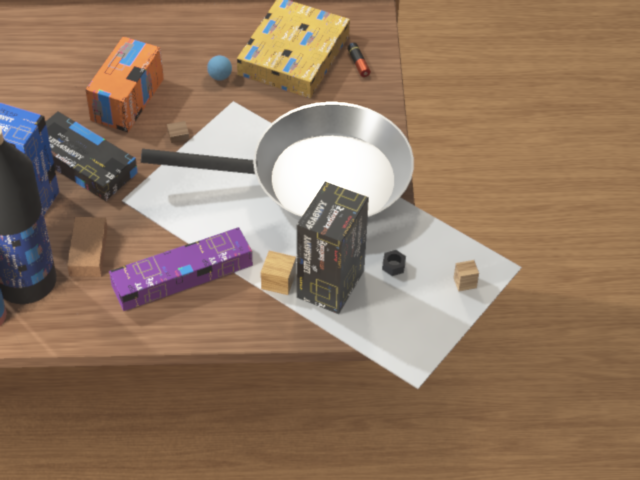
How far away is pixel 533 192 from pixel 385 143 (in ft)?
3.651

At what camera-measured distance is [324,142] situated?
7.229 ft

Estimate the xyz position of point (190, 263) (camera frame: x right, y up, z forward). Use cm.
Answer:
(-18.3, -3.3, 201.1)

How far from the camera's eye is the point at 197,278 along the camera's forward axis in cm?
201.9

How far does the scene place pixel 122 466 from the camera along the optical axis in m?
2.773

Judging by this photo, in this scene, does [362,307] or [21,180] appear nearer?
[21,180]

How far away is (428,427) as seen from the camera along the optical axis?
2838 millimetres

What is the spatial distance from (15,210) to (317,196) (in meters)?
0.401

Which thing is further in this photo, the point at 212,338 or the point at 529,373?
the point at 529,373

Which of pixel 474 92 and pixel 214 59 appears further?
pixel 474 92

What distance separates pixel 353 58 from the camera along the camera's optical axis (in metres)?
2.313

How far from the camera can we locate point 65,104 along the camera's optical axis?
225.6 cm

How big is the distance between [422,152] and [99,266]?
4.633 feet

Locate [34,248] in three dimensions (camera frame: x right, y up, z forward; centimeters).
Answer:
(-38.9, -1.2, 193.3)

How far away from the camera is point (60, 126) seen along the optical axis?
2178 millimetres

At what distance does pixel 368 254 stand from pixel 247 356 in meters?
0.243

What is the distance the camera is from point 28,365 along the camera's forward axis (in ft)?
6.468

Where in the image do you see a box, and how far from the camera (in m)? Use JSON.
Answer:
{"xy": [88, 157], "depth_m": 2.139}
